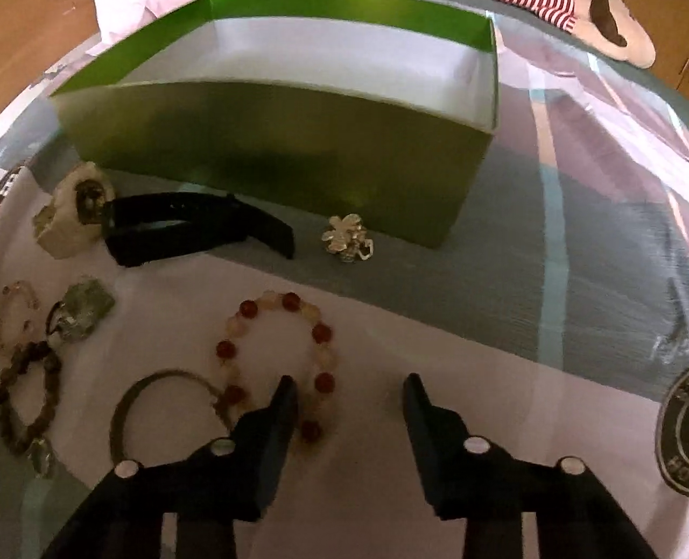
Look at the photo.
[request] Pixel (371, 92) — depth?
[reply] I'd say 223 mm.
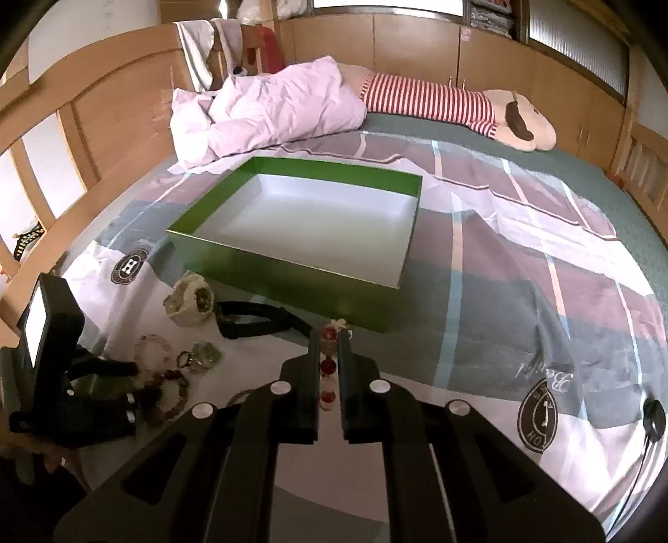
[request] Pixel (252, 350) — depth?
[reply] I'd say 237 mm.
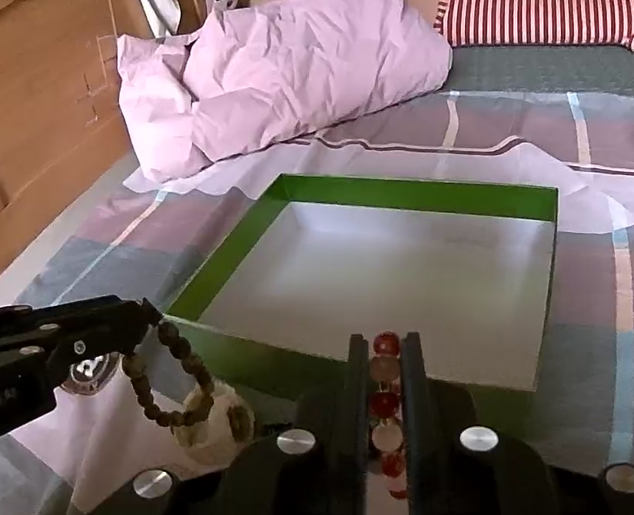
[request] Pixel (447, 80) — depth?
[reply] I'd say 787 mm.
